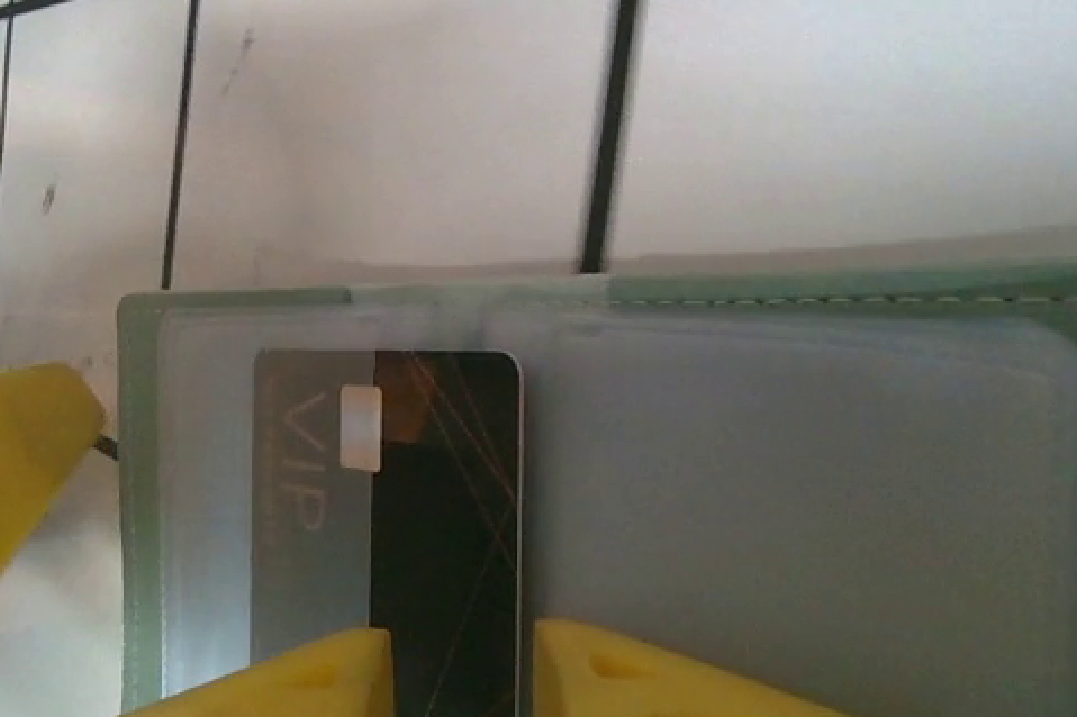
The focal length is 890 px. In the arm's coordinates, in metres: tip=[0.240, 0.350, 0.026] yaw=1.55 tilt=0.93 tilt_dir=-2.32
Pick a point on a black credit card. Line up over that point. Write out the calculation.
Black credit card: pixel (446, 538)
Going straight down, the gripper lands at: (526, 656)
Gap right in the picture ≈ -0.011 m
Gap up in the picture ≈ 0.013 m
Picture right, in the arm's axes = (cos(yaw), sin(yaw)) = (cos(1.55), sin(1.55)) = (0.021, 1.000)
Picture up, in the arm's axes = (-sin(yaw), cos(yaw)) = (-1.000, 0.021)
Move = gap right × picture right + gap up × picture up = -0.011 × (0.021, 1.000) + 0.013 × (-1.000, 0.021) = (-0.013, -0.011) m
Goal = tip + move = (0.240, 0.350) + (-0.013, -0.011) = (0.227, 0.339) m
Length of the move = √((-0.013)² + (-0.011)²) = 0.017 m
Lined up before moving (within 0.02 m)? 0.017 < 0.02, so yes
